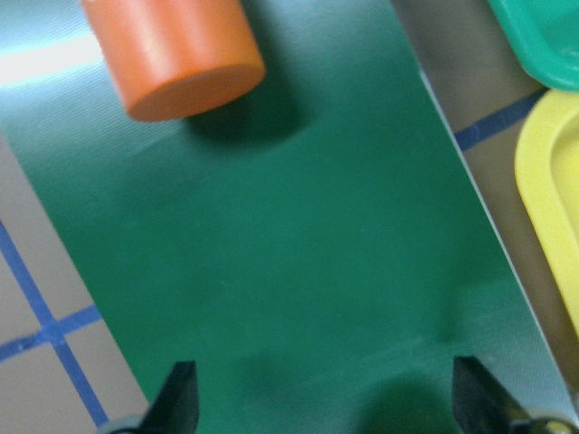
- I'd like the distance from the camera to the surface at column 289, row 317.
[A] 0.323 m
[B] 0.159 m
[C] 0.078 m
- B
- Relative to the camera, is the orange cylinder near column 171, row 53 farther off than the surface at column 195, row 275?
[A] Yes
[B] No
- B
- Distance, the surface at column 195, row 275 to the surface at column 289, row 317?
[A] 0.039 m
[B] 0.026 m
[C] 0.058 m
- A
- depth from camera for the surface at column 93, row 309
[A] 0.980 m
[B] 0.247 m
[C] 0.492 m
[D] 1.953 m
- B
- What's the spatial distance between the surface at column 93, row 309 and the orange cylinder near column 171, row 53?
[A] 0.118 m
[B] 0.046 m
[C] 0.074 m
[D] 0.188 m
- D
- Estimate the camera's range to the surface at column 400, row 48.
[A] 0.081 m
[B] 0.140 m
- B
